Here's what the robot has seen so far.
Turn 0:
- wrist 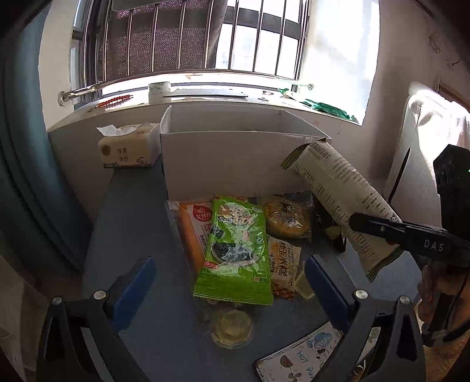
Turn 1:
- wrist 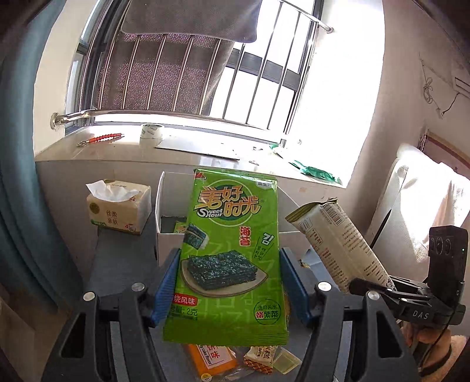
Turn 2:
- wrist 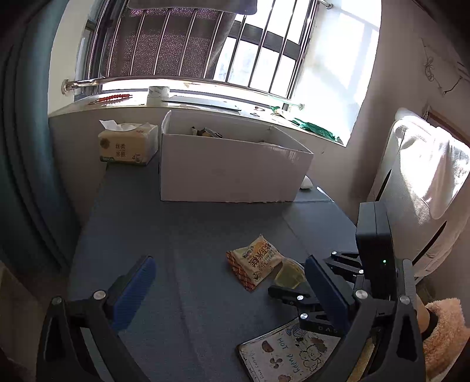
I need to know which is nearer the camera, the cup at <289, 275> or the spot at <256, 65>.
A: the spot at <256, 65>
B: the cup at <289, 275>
B: the cup at <289, 275>

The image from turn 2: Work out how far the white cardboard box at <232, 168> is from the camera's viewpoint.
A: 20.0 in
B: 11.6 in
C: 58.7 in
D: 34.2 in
B: 11.6 in

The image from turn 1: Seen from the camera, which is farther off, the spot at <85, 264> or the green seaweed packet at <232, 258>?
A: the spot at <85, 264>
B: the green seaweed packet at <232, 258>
A: the spot at <85, 264>

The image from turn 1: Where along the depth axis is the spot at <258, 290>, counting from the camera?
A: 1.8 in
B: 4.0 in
B: 4.0 in

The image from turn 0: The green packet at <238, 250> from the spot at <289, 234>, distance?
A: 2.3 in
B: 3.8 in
B: 3.8 in

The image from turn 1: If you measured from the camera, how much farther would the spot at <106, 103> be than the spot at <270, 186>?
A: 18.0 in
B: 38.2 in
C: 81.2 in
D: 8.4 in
A: 18.0 in

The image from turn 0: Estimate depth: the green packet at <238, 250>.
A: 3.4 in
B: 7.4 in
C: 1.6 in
B: 7.4 in

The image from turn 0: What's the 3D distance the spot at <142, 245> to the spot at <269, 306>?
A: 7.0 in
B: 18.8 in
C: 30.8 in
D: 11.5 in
A: 7.0 in

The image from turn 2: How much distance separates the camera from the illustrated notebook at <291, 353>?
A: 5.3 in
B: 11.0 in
A: 5.3 in

